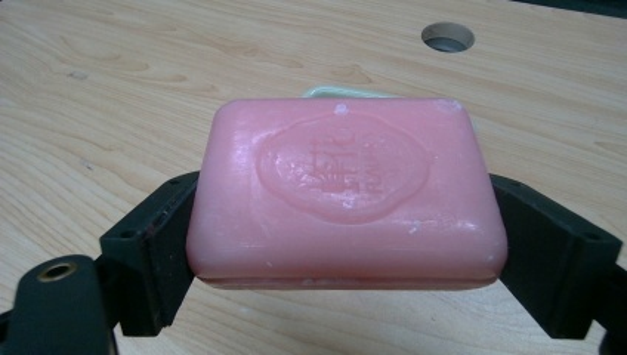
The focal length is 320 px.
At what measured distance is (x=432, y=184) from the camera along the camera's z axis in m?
0.079

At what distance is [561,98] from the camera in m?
0.259

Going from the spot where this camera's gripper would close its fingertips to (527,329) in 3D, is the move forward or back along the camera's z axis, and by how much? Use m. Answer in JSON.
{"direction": "forward", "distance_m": 0.058}

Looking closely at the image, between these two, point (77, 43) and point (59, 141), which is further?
point (77, 43)

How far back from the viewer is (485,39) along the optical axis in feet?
1.013

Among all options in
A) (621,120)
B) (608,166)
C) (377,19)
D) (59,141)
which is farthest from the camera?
(377,19)

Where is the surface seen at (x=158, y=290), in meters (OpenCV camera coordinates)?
(-0.032, 0.024, 0.067)

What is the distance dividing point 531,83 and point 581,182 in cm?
10.0

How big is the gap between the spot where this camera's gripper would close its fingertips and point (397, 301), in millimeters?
103

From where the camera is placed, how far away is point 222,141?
0.088 metres

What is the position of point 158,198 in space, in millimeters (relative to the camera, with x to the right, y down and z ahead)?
(-37, 5, 78)

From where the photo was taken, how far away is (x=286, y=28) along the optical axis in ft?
1.124

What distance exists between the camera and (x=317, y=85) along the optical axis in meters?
0.289

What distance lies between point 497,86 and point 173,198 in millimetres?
285

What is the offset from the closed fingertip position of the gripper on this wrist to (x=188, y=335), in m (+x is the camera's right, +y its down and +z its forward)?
(-0.079, 0.083, 0.068)

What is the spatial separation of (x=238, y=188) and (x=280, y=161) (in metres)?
0.012

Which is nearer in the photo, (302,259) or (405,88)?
(302,259)

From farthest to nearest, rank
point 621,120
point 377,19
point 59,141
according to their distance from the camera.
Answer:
point 377,19 → point 59,141 → point 621,120

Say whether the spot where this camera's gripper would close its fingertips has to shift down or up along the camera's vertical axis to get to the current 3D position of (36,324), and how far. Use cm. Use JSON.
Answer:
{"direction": "down", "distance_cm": 1.6}

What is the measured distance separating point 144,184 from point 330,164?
0.680 feet

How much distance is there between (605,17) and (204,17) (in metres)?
0.414

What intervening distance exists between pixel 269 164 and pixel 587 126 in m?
0.274

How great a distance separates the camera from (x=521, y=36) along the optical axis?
30.8cm

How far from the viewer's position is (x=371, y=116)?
89 millimetres

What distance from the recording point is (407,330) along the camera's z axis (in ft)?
0.571

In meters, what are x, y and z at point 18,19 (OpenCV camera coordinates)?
(-0.360, -0.192, 0.392)

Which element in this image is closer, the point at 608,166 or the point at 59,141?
the point at 608,166
